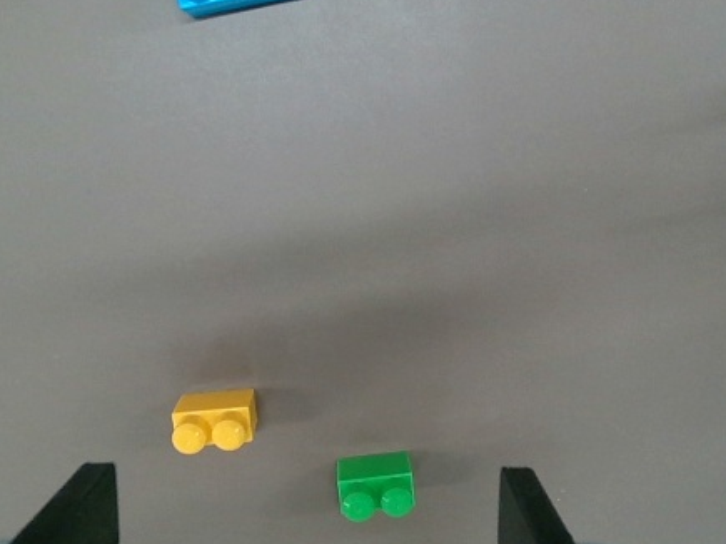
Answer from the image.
Q1. To get the yellow block at [207, 419] sliding away from the green brick at [374, 483], which side of it do I hit, left or right, camera view?
A1. right

Q2. If only the right half of the picture were kept, would the yellow block at [207, 419] be cropped out?
A2. yes

